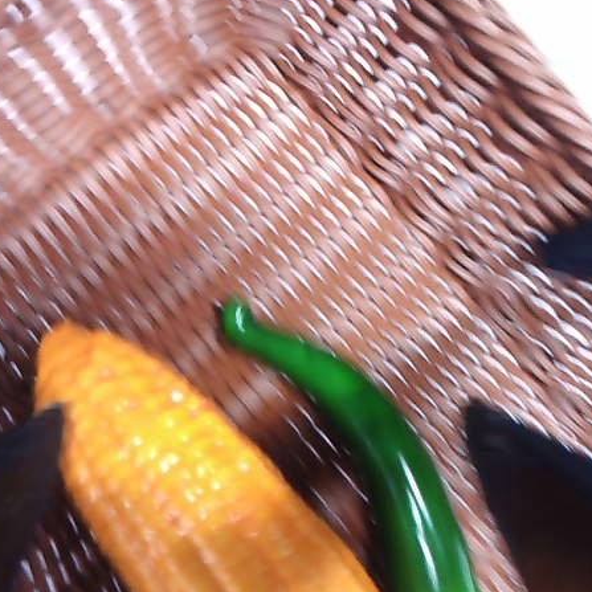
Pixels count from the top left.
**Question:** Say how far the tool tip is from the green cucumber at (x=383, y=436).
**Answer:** roughly 66 millimetres

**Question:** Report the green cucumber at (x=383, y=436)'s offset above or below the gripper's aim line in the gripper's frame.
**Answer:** 30 millimetres down

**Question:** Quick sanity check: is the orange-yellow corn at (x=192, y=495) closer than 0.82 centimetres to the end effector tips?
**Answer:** no

